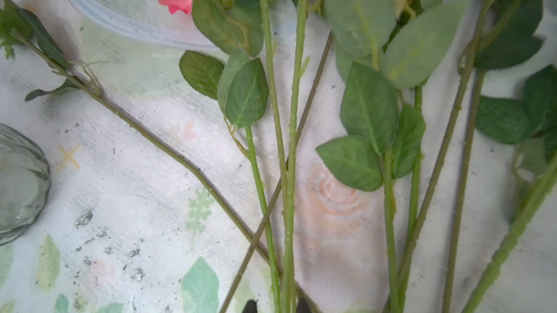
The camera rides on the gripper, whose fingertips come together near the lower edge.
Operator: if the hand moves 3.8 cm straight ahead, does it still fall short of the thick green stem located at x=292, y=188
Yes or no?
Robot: Yes
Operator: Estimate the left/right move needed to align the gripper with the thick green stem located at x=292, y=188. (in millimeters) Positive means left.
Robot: -11
